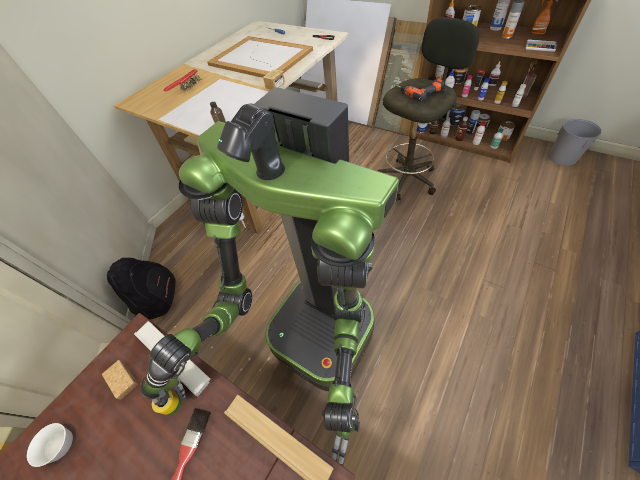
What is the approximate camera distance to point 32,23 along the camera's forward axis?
56.73 inches

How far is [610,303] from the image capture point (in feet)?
5.685

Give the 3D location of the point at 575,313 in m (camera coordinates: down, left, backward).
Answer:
(0.414, -1.439, -1.718)

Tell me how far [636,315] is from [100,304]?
2.954 meters

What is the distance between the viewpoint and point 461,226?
2.152m

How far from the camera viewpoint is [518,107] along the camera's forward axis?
2221 millimetres

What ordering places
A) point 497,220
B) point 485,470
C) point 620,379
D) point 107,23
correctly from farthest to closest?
point 497,220 > point 107,23 > point 620,379 > point 485,470

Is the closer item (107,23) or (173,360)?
(173,360)

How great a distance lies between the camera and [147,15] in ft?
6.010

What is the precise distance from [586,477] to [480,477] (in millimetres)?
438

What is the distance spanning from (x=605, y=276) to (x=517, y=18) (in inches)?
67.45

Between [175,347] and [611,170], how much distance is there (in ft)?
10.259

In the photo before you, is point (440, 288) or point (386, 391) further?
point (440, 288)

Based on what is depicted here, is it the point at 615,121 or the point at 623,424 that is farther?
the point at 615,121

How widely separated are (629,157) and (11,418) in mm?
3984

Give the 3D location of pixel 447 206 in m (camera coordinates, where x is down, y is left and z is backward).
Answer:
(-0.250, -0.950, -2.273)

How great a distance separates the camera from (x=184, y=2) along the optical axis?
1.982 meters

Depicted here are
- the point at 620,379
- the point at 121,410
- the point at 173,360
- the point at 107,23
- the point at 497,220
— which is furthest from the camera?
the point at 497,220

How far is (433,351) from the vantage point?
1671 mm

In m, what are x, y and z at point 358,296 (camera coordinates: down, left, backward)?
(0.185, -0.126, -0.997)

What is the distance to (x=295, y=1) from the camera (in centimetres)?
279.7

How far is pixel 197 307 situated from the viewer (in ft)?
6.471

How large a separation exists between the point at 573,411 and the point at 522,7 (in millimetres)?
2337
